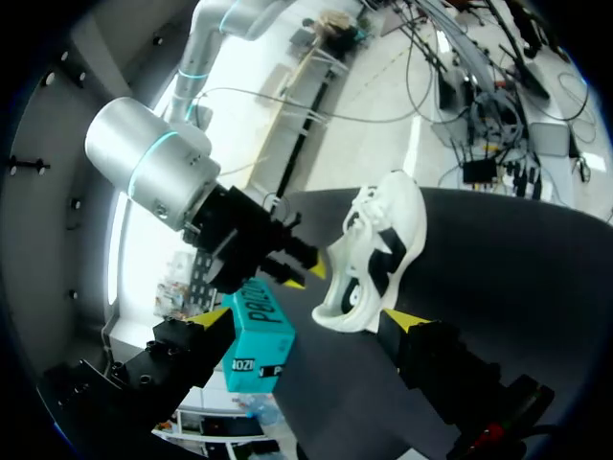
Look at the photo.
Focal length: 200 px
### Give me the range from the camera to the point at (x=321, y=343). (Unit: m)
0.430

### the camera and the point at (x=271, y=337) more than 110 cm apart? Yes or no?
No

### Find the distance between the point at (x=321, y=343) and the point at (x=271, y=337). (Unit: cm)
14.4

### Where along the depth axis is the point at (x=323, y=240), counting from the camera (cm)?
55.7

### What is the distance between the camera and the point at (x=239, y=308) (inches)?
21.7

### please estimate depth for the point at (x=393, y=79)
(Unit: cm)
159.9

